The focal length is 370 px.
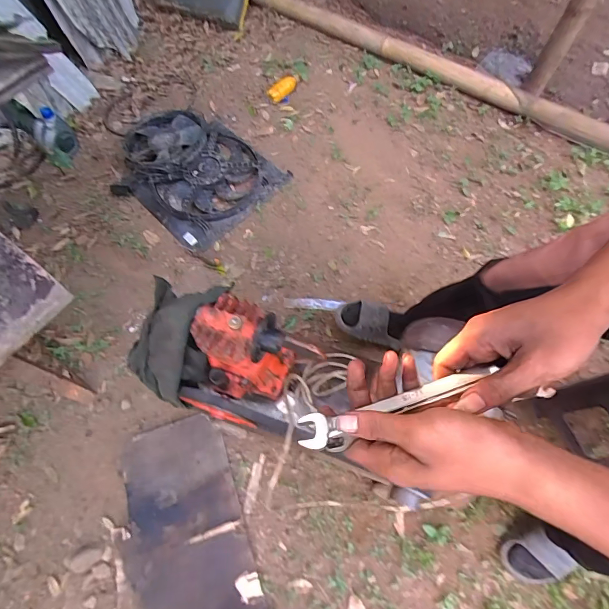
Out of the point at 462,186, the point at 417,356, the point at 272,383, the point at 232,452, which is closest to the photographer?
the point at 417,356

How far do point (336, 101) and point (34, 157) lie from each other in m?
1.117

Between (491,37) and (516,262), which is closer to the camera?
(516,262)

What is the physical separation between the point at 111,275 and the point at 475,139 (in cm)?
133.2

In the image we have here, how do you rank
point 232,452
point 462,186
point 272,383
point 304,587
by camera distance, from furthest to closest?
1. point 462,186
2. point 232,452
3. point 304,587
4. point 272,383

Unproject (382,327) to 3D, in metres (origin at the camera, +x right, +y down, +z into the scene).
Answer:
(0.210, 0.063, 1.005)

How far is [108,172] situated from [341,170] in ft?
2.711

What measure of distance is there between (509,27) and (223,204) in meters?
1.302

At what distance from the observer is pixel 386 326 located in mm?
1003

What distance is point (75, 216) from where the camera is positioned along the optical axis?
1239 millimetres

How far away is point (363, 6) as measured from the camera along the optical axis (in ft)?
5.295

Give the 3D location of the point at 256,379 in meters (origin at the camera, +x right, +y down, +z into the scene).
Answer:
(-0.084, 0.132, 0.660)

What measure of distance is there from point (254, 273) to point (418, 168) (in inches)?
27.76

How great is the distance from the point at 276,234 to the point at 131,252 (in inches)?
18.33

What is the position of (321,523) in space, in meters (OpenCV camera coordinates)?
(0.041, 0.525, 0.894)

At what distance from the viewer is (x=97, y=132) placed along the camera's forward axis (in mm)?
1390

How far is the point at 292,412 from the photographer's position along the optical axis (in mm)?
748

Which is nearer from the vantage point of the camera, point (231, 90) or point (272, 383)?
point (272, 383)

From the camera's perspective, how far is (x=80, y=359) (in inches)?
40.69

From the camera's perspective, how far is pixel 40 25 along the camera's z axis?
48.30 inches

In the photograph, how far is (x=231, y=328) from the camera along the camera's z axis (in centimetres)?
56.1

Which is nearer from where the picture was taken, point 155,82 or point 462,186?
point 462,186

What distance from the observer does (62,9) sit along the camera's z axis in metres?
1.335
